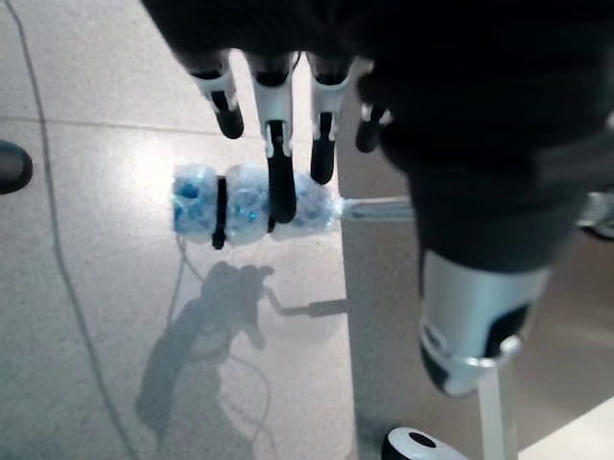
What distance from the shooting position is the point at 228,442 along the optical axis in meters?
0.417

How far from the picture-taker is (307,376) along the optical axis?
1.545ft

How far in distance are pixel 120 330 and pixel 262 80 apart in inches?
14.85

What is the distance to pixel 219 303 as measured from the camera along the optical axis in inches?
16.75

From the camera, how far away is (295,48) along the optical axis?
7.9cm

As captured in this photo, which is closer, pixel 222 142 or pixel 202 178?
pixel 202 178

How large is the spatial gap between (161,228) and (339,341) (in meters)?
0.321

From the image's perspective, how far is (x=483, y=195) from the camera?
62mm

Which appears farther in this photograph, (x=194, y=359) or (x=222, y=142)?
(x=222, y=142)

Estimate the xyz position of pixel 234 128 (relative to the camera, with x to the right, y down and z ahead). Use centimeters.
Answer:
(-4.5, -6.7, 17.0)

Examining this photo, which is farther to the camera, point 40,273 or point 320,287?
point 320,287

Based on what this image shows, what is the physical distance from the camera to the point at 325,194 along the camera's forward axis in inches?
8.35

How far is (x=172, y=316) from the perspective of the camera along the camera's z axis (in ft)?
1.317

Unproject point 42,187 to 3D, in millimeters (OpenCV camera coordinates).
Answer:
(-327, -72, 360)

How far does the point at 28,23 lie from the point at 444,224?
0.565m

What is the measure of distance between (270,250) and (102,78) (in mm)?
320

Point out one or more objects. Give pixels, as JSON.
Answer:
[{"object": "blue-wrapped grip", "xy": [251, 203]}]

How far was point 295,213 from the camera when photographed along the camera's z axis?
0.610ft
